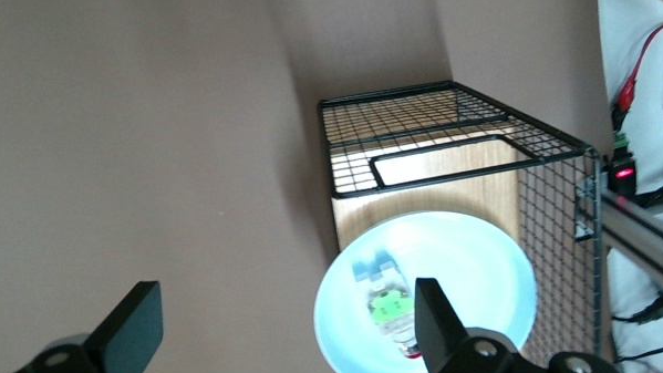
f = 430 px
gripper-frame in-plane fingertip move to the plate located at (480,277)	Right 15 cm, down 9 cm
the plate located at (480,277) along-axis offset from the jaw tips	20 cm
